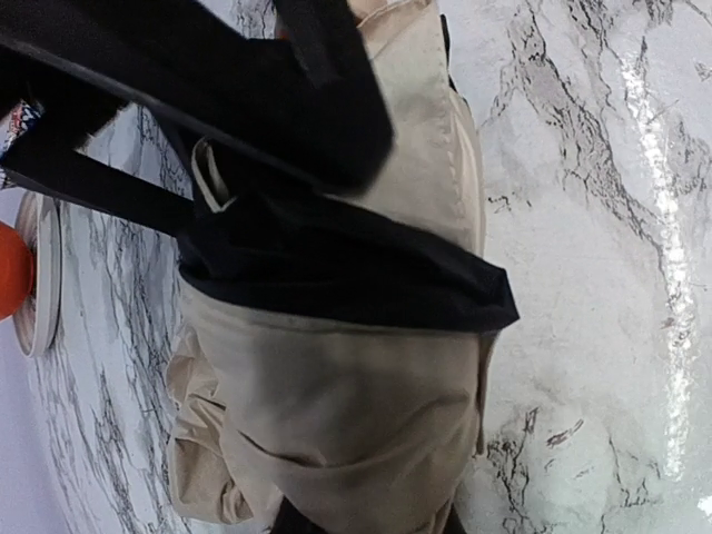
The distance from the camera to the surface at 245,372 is 2.2 in.
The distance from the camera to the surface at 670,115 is 3.1 in.
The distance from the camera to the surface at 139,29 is 1.2 in.
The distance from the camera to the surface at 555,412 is 3.7 in.
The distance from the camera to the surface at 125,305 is 8.0 in.
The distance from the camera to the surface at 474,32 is 4.2 in.
